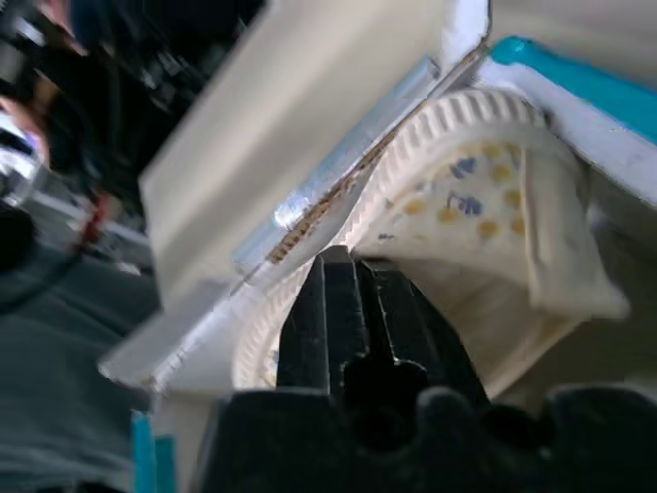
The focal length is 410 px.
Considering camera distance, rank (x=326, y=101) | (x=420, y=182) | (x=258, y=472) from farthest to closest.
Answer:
1. (x=326, y=101)
2. (x=420, y=182)
3. (x=258, y=472)

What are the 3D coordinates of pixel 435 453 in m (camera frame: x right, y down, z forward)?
(0.015, 0.027, 0.053)

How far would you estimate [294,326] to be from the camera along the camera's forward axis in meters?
0.076

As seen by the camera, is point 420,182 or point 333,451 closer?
point 333,451

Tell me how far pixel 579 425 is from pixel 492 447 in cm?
1.2

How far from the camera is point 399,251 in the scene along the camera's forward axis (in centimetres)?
10.4

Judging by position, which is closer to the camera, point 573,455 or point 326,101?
point 573,455

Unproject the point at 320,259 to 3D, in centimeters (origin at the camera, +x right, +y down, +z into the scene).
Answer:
(-0.1, 0.3, 9.2)

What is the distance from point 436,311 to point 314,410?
0.103 feet

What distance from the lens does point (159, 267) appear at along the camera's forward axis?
18.46 inches

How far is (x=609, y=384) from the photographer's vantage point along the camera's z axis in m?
0.139

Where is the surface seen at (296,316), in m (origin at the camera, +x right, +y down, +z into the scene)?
(-0.005, 0.014, 0.078)

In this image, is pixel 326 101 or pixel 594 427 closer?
pixel 594 427

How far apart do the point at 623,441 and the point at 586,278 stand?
6.6 centimetres

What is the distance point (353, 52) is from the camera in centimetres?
35.8

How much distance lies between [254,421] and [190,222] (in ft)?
1.414

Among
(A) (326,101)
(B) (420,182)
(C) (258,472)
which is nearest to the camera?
(C) (258,472)

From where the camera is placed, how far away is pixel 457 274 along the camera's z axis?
0.339 feet

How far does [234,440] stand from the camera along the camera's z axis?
53mm

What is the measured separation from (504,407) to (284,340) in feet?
0.125

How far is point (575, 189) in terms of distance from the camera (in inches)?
4.26

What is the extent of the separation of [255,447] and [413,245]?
0.066 m

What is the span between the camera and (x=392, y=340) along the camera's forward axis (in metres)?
0.070
